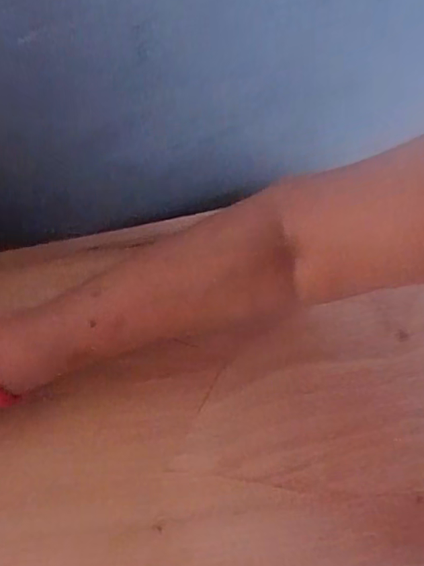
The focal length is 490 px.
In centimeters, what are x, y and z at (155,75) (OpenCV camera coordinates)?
(-5.6, -19.3, 46.6)

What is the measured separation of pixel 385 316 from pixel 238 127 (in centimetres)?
26.1

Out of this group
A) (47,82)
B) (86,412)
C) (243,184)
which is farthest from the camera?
(243,184)

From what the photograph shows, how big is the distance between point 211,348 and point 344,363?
0.116 metres

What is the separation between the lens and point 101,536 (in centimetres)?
34.5

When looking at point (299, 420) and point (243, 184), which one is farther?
point (243, 184)

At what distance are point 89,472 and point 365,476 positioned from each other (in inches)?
8.44

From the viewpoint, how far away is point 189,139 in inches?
21.79

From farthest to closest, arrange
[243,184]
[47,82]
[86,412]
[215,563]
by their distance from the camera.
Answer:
[243,184]
[47,82]
[86,412]
[215,563]

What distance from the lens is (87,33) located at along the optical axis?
39.6 centimetres

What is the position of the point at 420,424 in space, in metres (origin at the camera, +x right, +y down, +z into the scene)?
(0.168, 0.117, 0.409)

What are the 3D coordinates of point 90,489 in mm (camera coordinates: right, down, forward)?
(-94, 158, 360)

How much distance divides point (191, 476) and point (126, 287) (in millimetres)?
155

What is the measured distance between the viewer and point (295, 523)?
1.196ft

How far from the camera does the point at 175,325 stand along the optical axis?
0.359 m

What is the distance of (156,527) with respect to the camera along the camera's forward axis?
35.3cm

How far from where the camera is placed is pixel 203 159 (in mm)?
582

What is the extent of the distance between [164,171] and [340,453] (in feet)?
1.185

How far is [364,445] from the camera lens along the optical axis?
15.62 inches

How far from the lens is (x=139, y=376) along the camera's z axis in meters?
0.406

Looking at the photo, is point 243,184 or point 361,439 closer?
point 361,439

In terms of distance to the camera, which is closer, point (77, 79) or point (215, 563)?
point (215, 563)

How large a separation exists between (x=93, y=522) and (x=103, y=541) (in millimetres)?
15
